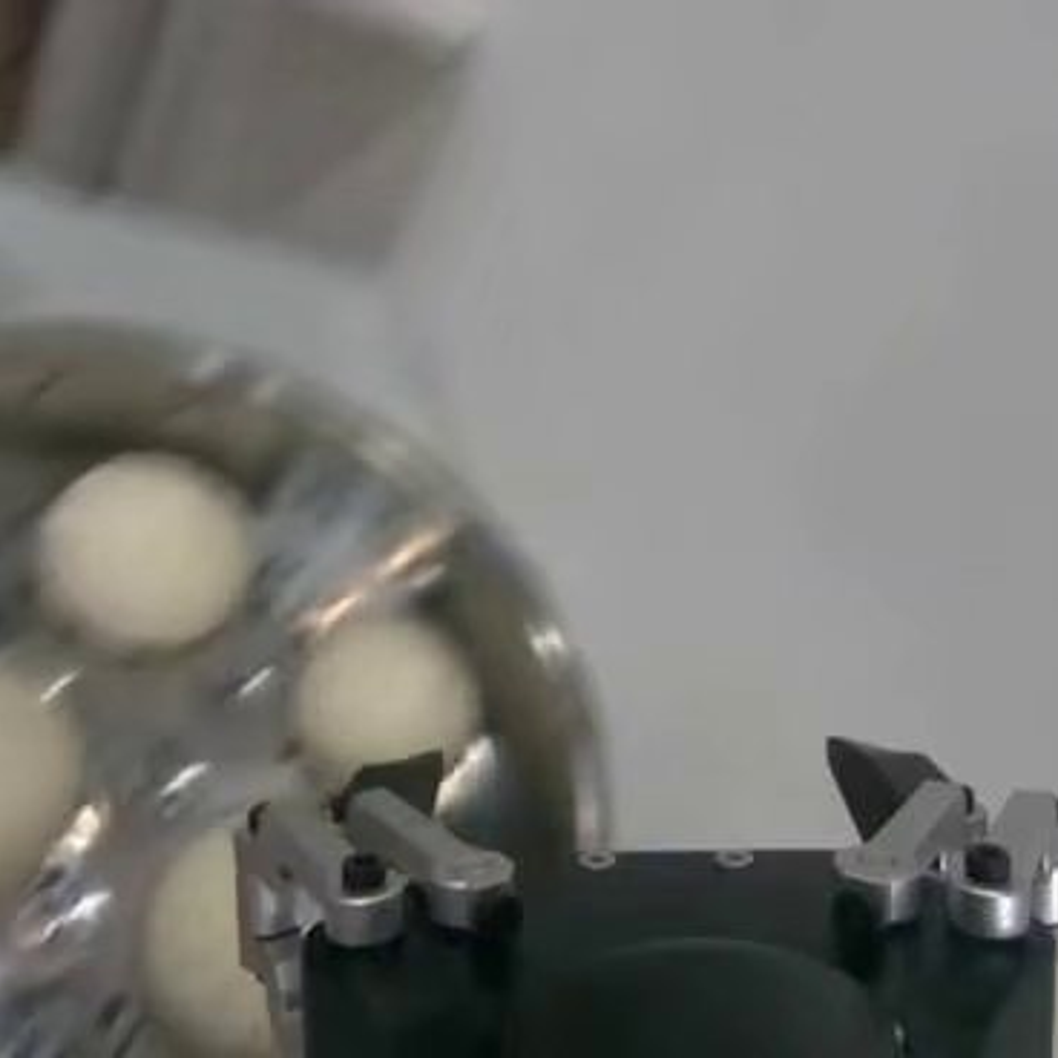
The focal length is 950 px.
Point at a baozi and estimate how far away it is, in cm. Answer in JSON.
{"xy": [145, 544], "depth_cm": 34.8}
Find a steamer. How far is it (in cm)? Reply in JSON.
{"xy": [539, 691], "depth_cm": 39.1}
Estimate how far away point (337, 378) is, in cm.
74.6
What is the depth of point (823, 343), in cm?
53.6
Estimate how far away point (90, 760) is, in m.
0.326
